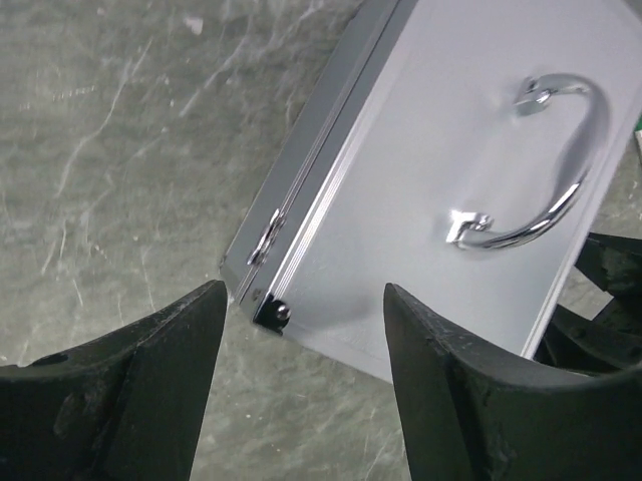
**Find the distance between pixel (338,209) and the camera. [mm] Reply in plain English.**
The z-distance from the camera to pixel (338,209) is 174 mm.

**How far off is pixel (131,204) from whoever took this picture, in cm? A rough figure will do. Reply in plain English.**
Along the camera's viewing axis, pixel (131,204) is 29 cm out.

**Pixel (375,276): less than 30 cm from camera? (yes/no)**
Yes.

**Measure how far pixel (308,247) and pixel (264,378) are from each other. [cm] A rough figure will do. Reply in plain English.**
Pixel (308,247) and pixel (264,378) are 21 cm apart.

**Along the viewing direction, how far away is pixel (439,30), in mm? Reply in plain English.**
The camera sees pixel (439,30) at a depth of 184 mm.

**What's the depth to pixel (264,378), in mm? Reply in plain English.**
From the viewpoint of this photo, pixel (264,378) is 336 mm away.

